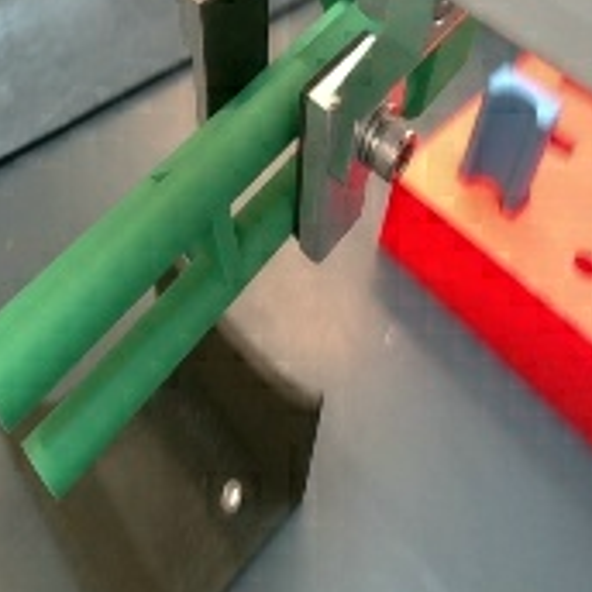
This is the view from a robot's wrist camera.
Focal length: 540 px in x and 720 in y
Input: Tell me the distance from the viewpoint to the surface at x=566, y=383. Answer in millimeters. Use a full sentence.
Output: The distance between the lens and the surface at x=566, y=383 is 319 mm.
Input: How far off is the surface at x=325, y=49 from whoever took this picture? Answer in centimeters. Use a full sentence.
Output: Along the camera's viewing axis, the surface at x=325, y=49 is 13.4 cm out.
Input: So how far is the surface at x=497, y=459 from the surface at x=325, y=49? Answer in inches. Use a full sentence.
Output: The direct distance between the surface at x=497, y=459 and the surface at x=325, y=49 works out to 9.3 in.
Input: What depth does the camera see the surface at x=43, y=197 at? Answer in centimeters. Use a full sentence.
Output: From where the picture was taken, the surface at x=43, y=197 is about 37.3 cm away.
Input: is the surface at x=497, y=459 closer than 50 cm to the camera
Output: Yep
